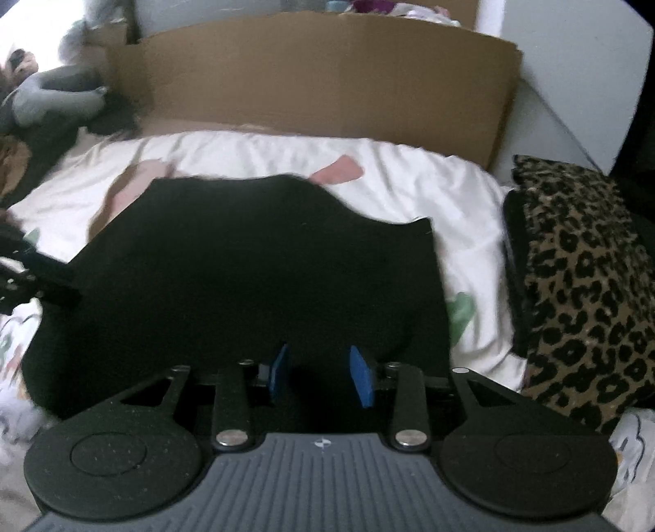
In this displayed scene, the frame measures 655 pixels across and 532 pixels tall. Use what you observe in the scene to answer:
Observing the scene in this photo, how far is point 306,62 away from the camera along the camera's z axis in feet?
1.237

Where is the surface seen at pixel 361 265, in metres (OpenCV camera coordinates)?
(0.029, -0.008, 0.230)

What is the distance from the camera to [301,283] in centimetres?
21.5

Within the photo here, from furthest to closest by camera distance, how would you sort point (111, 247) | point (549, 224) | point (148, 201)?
1. point (148, 201)
2. point (111, 247)
3. point (549, 224)

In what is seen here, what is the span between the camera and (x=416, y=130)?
385mm

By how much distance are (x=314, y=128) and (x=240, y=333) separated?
0.394m

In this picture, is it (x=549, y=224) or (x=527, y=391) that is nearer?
(x=527, y=391)

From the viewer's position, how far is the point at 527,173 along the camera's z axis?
0.858 ft

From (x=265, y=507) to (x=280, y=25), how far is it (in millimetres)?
528

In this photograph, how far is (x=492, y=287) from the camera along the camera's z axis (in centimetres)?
23.1

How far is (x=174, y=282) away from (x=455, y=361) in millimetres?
218

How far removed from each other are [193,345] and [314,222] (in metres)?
0.137

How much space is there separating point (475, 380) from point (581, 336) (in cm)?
18.4

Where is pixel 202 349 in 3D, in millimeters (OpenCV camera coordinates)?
(-78, 47, 180)

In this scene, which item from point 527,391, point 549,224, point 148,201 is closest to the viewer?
point 527,391

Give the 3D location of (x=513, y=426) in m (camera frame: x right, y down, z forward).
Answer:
(0.044, 0.035, 0.053)

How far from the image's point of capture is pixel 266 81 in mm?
432

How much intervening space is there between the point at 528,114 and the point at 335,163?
11.22 inches

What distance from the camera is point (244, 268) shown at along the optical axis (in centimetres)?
22.2

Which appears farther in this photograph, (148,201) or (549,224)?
(148,201)

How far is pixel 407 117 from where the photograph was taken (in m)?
0.376

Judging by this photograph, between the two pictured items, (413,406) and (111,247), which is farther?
(111,247)

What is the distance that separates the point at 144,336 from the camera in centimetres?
18.7
